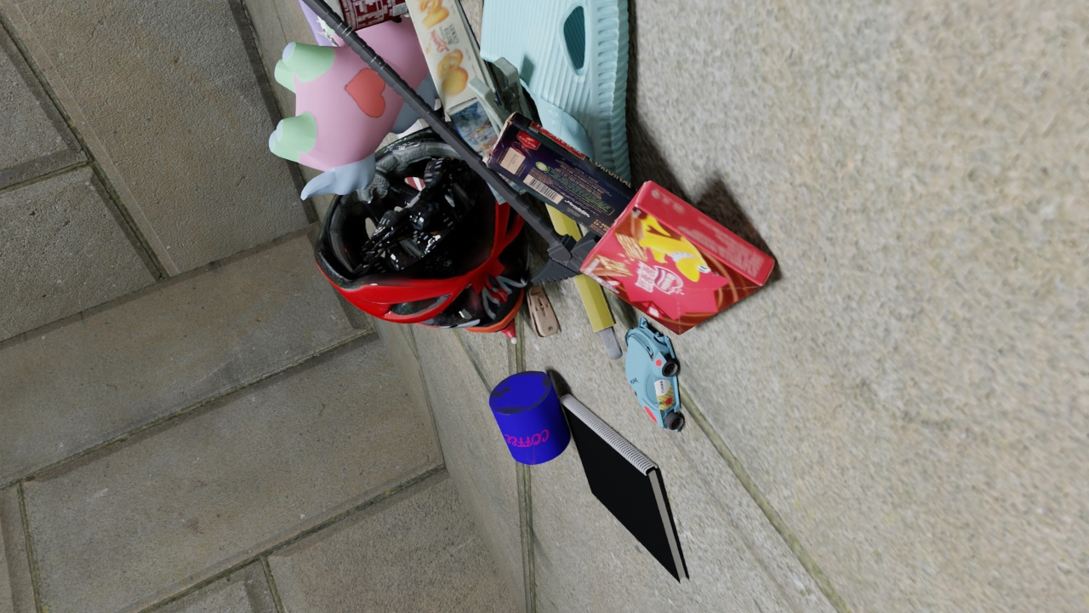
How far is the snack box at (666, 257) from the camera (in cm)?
50.7
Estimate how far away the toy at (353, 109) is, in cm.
78.5
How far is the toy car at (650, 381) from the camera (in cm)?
66.4
